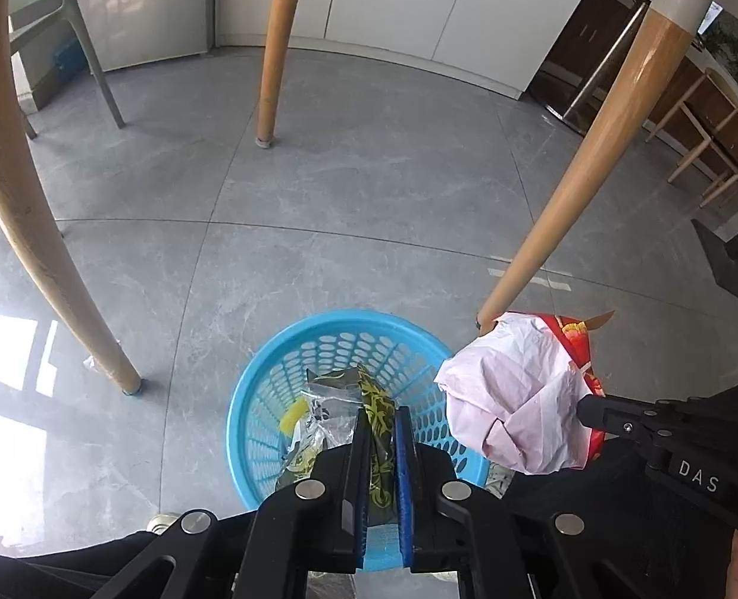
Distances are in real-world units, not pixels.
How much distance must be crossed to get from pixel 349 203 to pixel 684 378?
1.113 meters

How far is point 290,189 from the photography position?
785 mm

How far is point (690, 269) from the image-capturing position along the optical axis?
1.084 meters

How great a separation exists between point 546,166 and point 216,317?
3.525ft

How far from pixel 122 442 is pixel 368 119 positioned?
98.2cm

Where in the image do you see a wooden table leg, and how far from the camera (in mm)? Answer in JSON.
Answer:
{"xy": [584, 178], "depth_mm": 347}

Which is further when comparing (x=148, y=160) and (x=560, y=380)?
(x=148, y=160)

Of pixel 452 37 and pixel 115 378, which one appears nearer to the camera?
pixel 115 378

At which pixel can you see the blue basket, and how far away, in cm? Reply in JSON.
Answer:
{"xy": [256, 392], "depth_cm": 35.8}

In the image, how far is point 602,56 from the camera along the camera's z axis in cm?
131.0

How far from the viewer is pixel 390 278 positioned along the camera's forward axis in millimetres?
727

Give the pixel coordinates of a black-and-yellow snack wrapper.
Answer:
(379,414)

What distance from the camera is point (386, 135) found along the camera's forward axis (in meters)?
0.939

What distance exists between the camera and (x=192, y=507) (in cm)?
46.6

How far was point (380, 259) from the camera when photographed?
74.3cm

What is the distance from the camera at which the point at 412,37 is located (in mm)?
1045

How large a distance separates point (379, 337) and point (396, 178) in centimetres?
56.4

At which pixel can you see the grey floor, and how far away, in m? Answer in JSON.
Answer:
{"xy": [344, 224], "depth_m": 0.767}

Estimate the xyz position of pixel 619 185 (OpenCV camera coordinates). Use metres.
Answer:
(0.989, -0.484, 1.167)

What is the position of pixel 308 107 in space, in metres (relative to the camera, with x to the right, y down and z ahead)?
(-0.175, -0.554, 0.940)

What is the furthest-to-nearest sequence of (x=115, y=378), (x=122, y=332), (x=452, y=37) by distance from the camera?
1. (x=452, y=37)
2. (x=122, y=332)
3. (x=115, y=378)
